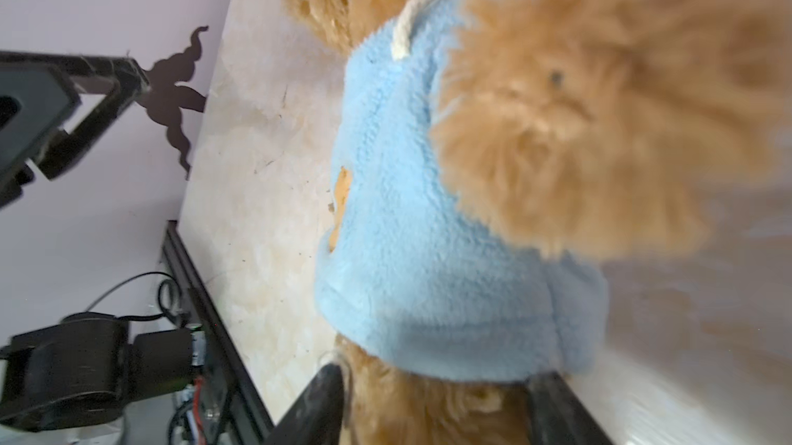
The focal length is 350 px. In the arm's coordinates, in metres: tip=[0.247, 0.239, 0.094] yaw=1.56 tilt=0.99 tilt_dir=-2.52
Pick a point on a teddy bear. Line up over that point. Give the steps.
Teddy bear: pixel (598, 97)
Spot straight below the gripper: (428, 379)
Offset right in the image ≈ 0.057 m
Offset up in the image ≈ 0.049 m
Image right, in the arm's axes = (cos(yaw), sin(yaw)) = (cos(1.56), sin(1.56)) = (0.011, 1.000)
Image up, in the arm's axes = (-sin(yaw), cos(yaw)) = (-1.000, 0.011)
Move = offset right × image right + offset up × image up = 0.057 × (0.011, 1.000) + 0.049 × (-1.000, 0.011) = (-0.048, 0.058) m
Target = tip + move = (0.247, 0.239) + (-0.048, 0.058) = (0.199, 0.297) m
Length of the move = √((-0.048)² + 0.058²) = 0.075 m
Lined up to begin with (within 0.02 m)? 0.075 ≥ 0.02, so no
